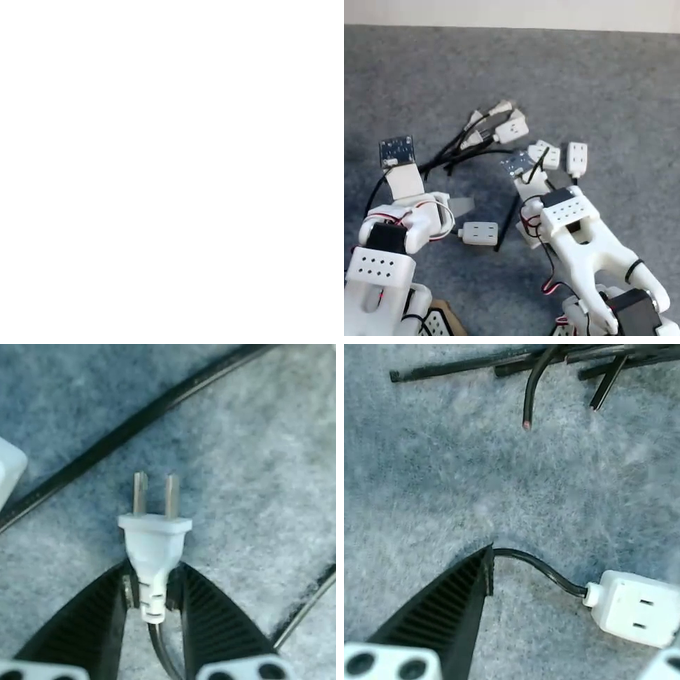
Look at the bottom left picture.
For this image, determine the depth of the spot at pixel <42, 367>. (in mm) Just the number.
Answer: 103
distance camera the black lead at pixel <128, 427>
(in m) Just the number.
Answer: 0.108
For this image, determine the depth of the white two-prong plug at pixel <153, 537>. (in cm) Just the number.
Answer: 10.2
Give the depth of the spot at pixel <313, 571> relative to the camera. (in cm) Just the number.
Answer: 12.8
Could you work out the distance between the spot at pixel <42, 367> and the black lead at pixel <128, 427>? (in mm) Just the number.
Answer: 33
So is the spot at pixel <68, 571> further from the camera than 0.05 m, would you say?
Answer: Yes
